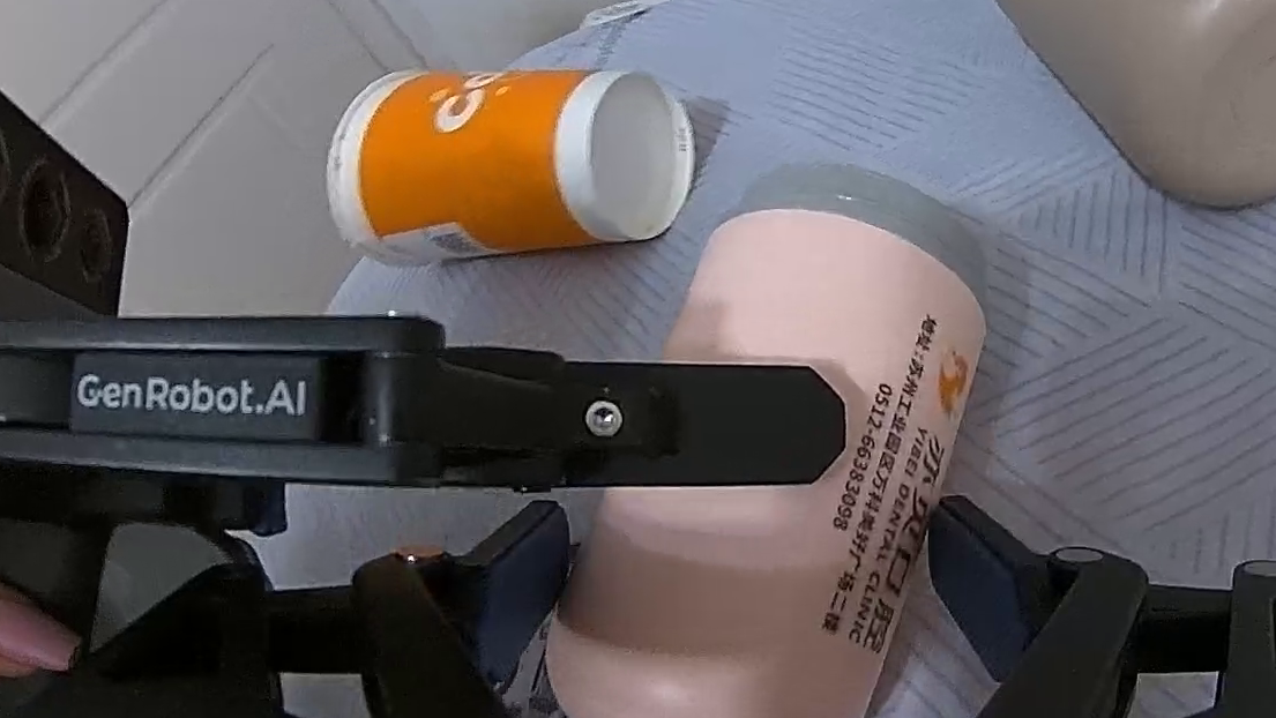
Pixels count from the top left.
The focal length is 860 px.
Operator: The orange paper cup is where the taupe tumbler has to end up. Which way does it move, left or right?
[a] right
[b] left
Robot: b
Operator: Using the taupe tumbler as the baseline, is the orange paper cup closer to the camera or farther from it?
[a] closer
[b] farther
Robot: b
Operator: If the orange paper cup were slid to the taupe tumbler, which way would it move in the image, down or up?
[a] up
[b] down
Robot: a
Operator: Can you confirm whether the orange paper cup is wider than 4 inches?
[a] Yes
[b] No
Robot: b
